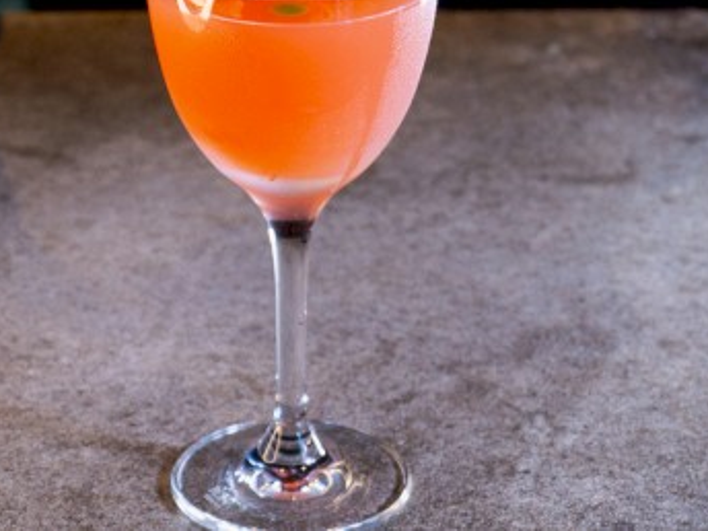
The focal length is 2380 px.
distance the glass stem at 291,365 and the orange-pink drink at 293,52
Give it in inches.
around 3.2 inches
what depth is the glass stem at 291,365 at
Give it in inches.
around 21.9 inches
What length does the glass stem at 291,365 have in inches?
around 2.4 inches
